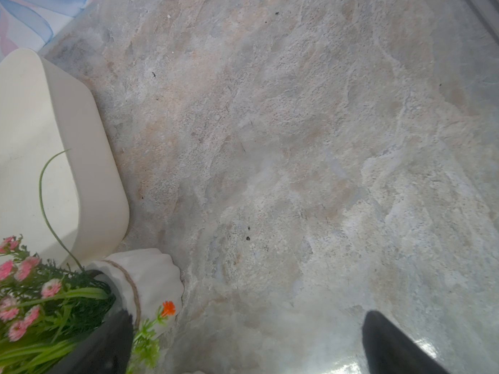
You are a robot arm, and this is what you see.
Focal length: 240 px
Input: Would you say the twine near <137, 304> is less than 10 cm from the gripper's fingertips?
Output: No
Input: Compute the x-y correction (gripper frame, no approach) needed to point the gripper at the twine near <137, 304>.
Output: Left by 10.7 cm, down by 10.5 cm
